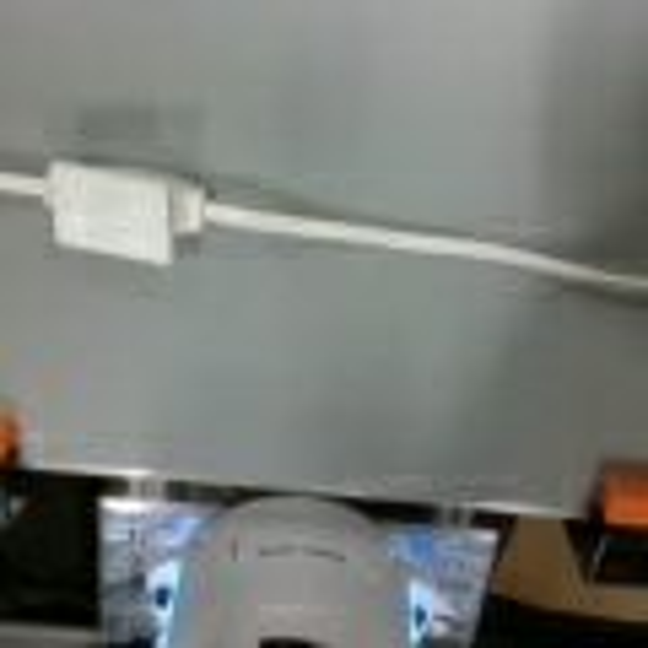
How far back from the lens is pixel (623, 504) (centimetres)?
36.0
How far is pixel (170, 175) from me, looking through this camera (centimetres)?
30.6
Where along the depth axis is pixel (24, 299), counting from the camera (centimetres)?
33.4
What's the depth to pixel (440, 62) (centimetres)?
29.3
